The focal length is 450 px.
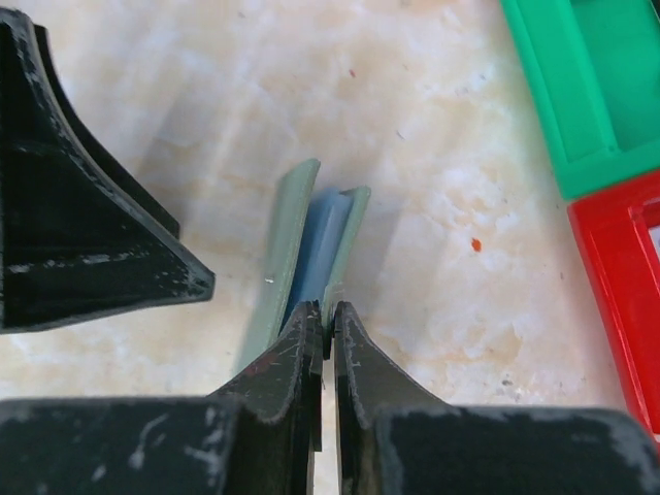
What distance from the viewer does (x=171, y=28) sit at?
287mm

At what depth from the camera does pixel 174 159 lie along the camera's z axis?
0.894ft

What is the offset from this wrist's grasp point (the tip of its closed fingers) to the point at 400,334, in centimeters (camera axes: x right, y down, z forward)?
(3.8, 2.4, 8.5)

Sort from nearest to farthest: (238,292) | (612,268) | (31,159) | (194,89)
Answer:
(31,159) < (612,268) < (238,292) < (194,89)

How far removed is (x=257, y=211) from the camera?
258 millimetres

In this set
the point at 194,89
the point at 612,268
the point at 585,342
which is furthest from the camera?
the point at 194,89

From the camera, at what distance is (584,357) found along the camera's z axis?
216mm

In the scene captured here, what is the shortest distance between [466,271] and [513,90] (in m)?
0.10

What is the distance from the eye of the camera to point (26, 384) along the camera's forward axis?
268 millimetres

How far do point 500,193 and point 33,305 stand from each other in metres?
0.21

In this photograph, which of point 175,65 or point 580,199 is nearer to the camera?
point 580,199

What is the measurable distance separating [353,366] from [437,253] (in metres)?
0.16

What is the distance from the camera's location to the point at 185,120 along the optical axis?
0.28 meters

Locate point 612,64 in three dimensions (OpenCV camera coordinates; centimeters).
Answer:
(14.9, -9.7, 23.1)

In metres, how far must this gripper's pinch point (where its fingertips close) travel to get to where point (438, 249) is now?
0.11

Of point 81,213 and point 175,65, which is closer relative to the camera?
point 81,213

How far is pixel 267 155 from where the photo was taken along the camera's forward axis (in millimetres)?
262

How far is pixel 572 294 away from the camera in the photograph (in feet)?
0.72

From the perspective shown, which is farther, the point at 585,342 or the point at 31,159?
the point at 585,342

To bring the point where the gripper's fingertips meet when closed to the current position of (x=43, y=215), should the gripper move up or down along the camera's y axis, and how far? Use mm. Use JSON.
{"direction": "up", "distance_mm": 32}

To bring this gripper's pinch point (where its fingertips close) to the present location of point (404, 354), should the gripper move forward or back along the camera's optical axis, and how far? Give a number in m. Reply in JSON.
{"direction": "forward", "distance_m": 0.083}

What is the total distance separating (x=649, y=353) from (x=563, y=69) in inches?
5.04

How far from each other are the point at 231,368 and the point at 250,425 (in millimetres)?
220

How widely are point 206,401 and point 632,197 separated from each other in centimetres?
19.6

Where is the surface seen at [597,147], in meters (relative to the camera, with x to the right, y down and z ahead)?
(0.114, -0.043, 0.187)

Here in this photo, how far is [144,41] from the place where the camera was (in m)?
0.29

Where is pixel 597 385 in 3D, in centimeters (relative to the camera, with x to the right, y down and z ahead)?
(13.1, 6.7, 21.3)
